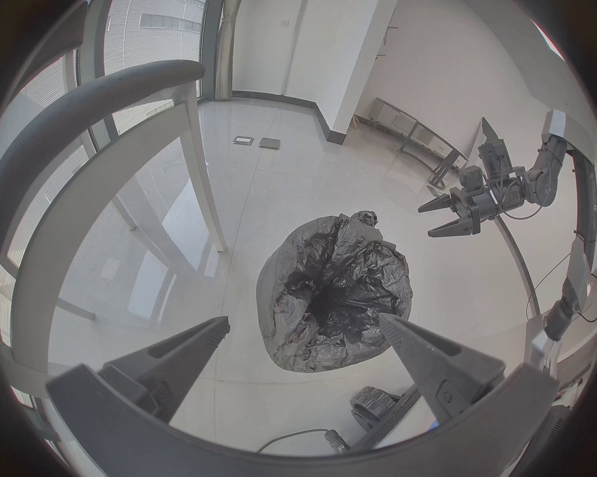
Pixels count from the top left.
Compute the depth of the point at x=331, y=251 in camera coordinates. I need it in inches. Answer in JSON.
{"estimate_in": 11.1}

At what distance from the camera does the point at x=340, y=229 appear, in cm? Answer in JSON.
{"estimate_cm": 27.8}

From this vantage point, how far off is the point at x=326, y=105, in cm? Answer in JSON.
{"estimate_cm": 124.2}

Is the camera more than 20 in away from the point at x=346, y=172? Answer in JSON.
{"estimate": true}

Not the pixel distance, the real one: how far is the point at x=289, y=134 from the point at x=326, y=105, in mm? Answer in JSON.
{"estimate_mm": 640}

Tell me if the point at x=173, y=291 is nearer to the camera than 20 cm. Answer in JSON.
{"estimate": false}

